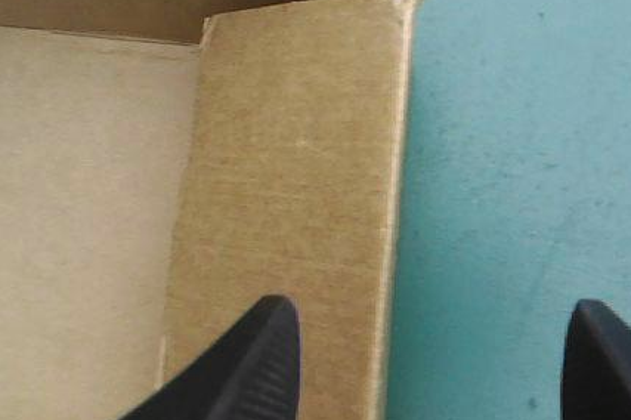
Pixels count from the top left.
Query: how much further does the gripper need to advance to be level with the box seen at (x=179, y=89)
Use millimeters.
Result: Looks like 216 mm.
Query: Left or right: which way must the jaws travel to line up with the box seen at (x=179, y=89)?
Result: Left, as far as I can tell.
